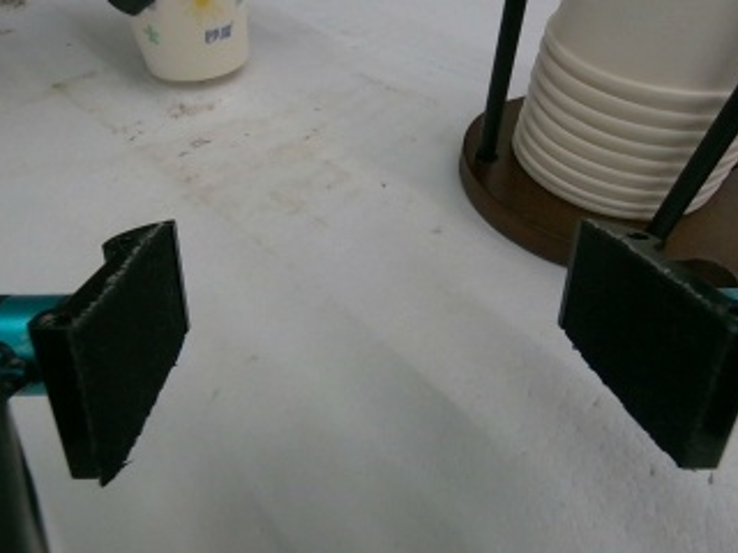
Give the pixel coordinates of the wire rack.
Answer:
[538, 217]

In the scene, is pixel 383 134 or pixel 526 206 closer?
pixel 526 206

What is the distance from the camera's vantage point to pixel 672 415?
0.263 ft

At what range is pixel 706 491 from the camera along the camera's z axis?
0.406 ft

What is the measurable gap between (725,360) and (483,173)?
0.129 metres

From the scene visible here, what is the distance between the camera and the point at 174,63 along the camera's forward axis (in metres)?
0.234

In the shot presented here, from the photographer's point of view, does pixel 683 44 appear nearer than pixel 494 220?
Yes

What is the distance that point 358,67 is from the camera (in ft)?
0.883

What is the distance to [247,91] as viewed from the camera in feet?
0.810

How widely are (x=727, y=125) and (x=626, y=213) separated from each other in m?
0.040

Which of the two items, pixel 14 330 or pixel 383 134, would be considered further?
pixel 383 134

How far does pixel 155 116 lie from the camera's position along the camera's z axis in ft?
0.746

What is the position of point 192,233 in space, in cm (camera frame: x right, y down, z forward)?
(-6.3, -1.5, 17.4)

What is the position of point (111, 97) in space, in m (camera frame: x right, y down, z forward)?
(-0.127, -0.088, 0.238)

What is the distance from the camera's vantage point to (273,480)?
0.388 feet

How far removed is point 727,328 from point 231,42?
23.7 centimetres

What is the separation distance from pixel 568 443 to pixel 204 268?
0.119 metres

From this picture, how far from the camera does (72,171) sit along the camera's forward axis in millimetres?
195
